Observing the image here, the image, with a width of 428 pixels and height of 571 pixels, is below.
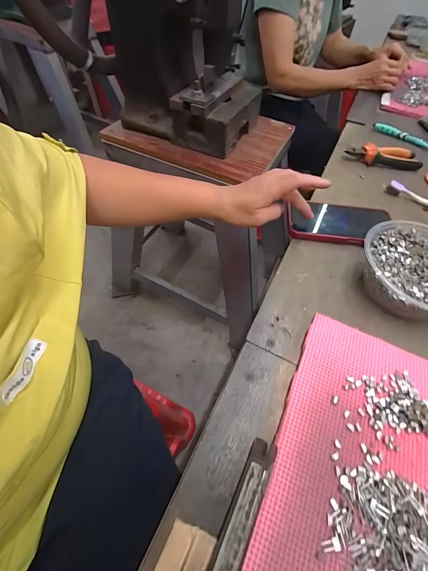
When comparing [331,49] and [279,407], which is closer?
[279,407]

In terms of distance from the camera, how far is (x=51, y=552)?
31.4 centimetres

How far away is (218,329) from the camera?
1.058 metres

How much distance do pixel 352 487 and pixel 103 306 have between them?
3.531ft

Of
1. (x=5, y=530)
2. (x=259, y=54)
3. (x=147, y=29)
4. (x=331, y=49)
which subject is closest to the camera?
(x=5, y=530)

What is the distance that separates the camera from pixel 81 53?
0.501 metres

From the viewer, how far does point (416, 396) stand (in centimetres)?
25.0

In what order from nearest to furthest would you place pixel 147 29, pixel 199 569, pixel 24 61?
pixel 199 569, pixel 147 29, pixel 24 61

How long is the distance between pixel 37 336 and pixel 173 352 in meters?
0.821

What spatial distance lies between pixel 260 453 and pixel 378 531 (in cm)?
9.7

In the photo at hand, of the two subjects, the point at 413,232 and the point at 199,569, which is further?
the point at 413,232

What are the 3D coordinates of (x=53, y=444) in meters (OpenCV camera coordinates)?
(-0.164, 0.161, 0.289)

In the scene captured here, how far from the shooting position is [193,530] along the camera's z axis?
0.714ft

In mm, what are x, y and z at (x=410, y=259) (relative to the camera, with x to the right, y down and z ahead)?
(260, -37, 325)

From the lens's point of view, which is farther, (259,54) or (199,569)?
(259,54)

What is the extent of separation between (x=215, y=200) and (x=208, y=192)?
1.4 centimetres

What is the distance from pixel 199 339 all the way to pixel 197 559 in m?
0.840

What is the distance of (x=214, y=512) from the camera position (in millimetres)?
224

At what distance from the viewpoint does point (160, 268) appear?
122.7 cm

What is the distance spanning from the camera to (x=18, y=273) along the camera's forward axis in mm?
183

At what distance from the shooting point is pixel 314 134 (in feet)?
2.769

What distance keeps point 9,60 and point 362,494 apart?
1.884 metres

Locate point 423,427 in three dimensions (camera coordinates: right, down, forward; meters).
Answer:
(0.192, 0.127, 0.237)
